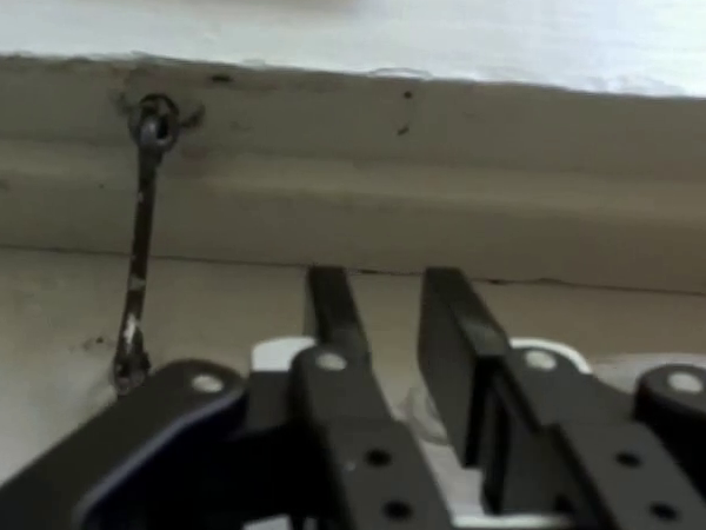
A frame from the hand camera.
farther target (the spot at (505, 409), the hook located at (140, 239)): The hook located at (140, 239).
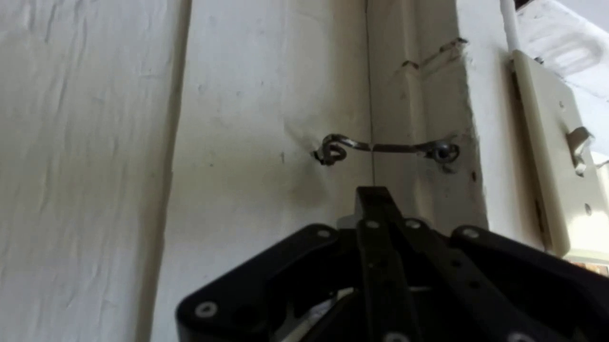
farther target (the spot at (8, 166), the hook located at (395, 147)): The hook located at (395, 147).
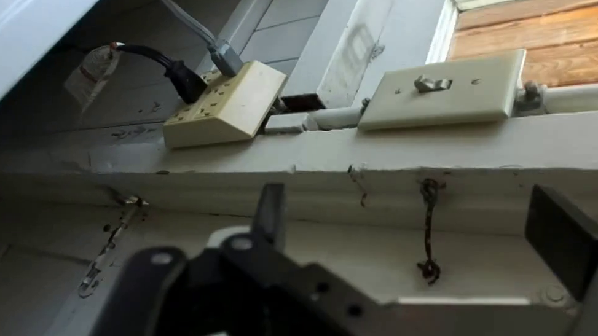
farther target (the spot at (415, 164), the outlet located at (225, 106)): The outlet located at (225, 106).
